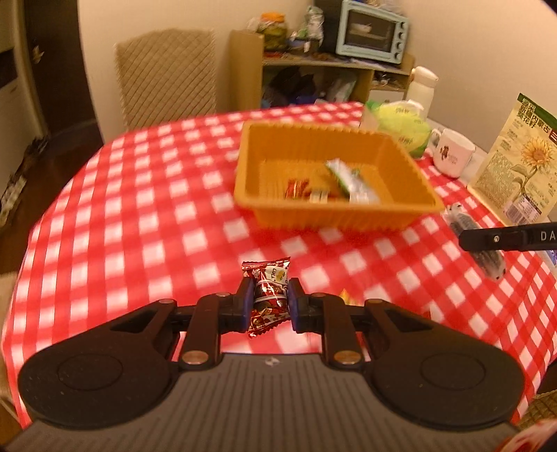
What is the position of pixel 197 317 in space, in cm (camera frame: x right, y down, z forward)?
(-2.5, 3.3, 8.1)

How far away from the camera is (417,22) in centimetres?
90.9

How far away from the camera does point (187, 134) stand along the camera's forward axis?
501 millimetres

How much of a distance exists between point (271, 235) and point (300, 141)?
7.54 inches

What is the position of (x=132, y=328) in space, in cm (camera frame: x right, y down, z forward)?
(-4.9, 3.8, 7.6)

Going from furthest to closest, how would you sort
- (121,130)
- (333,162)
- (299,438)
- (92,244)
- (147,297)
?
(121,130), (333,162), (92,244), (147,297), (299,438)

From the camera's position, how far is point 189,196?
0.37 metres

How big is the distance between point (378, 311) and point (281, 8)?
145.1 centimetres

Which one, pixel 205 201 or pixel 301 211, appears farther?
pixel 205 201

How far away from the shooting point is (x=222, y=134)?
0.51m

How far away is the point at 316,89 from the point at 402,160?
3.989 ft

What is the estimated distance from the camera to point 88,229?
310mm

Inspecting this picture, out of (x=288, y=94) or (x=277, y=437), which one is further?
(x=288, y=94)

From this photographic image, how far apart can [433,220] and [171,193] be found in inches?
16.43

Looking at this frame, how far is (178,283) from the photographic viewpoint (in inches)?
10.59

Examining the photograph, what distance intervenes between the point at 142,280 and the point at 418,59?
1534 millimetres

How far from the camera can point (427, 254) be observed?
0.32 m

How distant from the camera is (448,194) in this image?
1.369ft

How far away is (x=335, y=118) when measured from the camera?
23.91 inches

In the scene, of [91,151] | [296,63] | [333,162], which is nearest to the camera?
[333,162]

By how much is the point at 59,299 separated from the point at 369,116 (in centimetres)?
62.8

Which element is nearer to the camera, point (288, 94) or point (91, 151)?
point (288, 94)

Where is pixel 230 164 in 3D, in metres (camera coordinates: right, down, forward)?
(-0.070, -0.094, 0.431)
